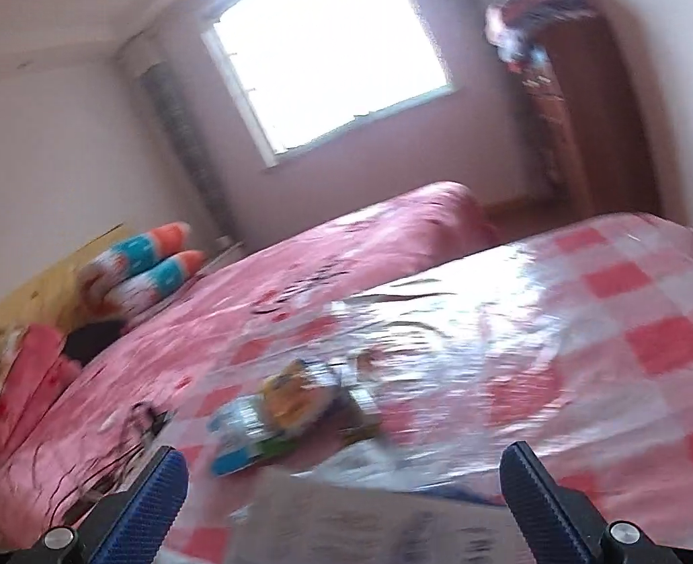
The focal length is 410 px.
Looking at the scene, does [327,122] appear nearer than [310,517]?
No

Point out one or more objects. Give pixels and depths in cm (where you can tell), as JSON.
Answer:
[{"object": "wooden cabinet", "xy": [580, 114], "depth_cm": 125.8}, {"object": "window", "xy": [324, 40]}]

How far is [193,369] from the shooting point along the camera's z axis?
0.948 meters

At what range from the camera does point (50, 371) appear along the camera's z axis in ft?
4.770

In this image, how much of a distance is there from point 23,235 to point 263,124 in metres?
1.854

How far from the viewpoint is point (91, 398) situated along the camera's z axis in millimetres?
1204

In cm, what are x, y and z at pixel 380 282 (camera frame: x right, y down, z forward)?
(7.2, 0.0, 87.7)

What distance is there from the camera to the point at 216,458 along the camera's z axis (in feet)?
1.033

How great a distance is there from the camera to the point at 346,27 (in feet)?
7.965

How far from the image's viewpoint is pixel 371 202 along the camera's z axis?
2.822 metres

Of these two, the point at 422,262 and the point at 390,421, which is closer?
the point at 390,421

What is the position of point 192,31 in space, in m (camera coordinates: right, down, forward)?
(-1.171, -1.987, 2.643)

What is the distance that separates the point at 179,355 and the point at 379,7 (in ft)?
8.005

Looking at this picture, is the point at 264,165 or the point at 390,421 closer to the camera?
the point at 390,421

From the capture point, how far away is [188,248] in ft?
7.941

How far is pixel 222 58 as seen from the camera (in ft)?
8.879

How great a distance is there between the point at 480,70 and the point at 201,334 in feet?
7.192

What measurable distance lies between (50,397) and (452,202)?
1.828m
